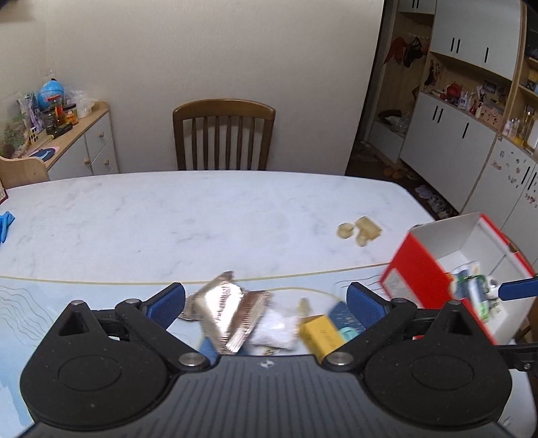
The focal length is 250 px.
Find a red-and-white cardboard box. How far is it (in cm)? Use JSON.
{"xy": [439, 244], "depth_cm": 37.8}
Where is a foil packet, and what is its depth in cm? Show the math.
Position in the image: (228, 312)
Edge pixels: (197, 291), (253, 329)
Apparent size = sqrt((253 - 197)^2 + (329 - 291)^2) = 68 px
True size: about 7.8 cm
Depth = focal length * true size / apparent size = 250 * 7.8 / 68 = 28.7 cm
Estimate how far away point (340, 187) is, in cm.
57.6
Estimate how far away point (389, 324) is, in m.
0.08
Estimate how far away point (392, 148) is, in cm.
251.5
